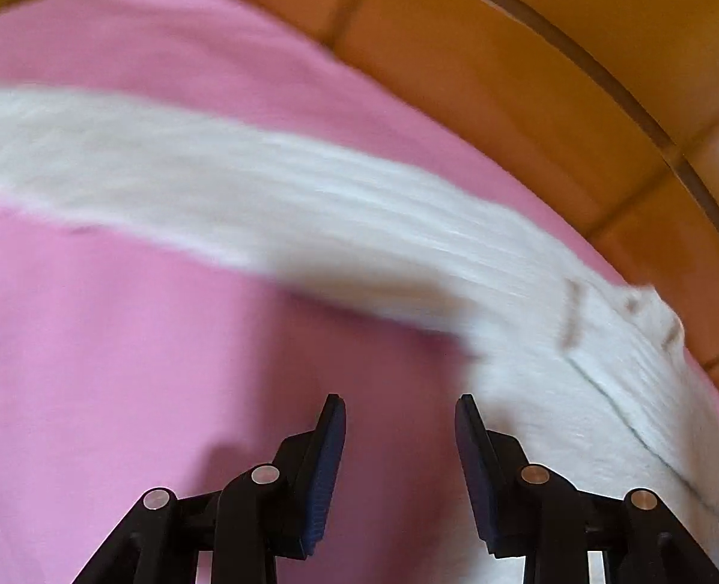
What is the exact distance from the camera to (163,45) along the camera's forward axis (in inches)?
8.90

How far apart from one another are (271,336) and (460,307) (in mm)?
102

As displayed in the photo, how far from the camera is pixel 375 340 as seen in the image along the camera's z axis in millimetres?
159

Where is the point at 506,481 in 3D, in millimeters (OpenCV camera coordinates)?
(33, 44, 73)

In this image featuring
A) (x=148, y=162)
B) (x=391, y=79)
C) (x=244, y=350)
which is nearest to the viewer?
(x=244, y=350)

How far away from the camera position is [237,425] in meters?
0.116

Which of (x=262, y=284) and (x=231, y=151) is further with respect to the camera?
(x=231, y=151)

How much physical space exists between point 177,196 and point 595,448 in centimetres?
26.9

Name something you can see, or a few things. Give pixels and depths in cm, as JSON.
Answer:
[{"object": "white knit garment", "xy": [293, 196], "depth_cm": 18.6}, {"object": "pink sheet", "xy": [101, 364], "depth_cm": 10.5}, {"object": "wooden headboard", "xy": [611, 33], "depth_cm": 22.6}]

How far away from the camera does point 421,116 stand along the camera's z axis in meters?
0.327

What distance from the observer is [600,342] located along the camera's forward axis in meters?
0.237

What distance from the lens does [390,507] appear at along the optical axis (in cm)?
11.9

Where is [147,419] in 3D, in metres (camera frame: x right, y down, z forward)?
(-0.072, 0.040, 0.103)

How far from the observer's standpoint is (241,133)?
0.651ft

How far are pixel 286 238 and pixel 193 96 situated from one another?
0.134 metres

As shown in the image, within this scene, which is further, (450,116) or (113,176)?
(450,116)

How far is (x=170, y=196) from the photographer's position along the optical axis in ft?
0.505

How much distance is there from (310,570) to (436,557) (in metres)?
0.050
